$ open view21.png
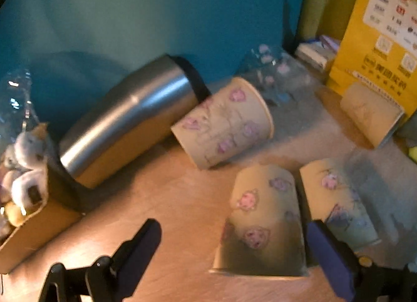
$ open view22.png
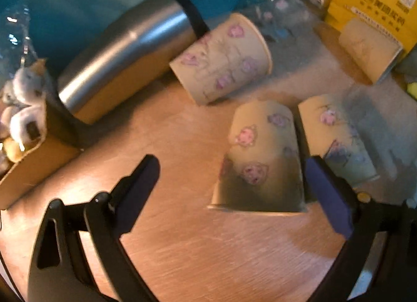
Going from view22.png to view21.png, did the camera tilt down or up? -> up
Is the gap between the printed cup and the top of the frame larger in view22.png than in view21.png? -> no
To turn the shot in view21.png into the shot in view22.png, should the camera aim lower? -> yes
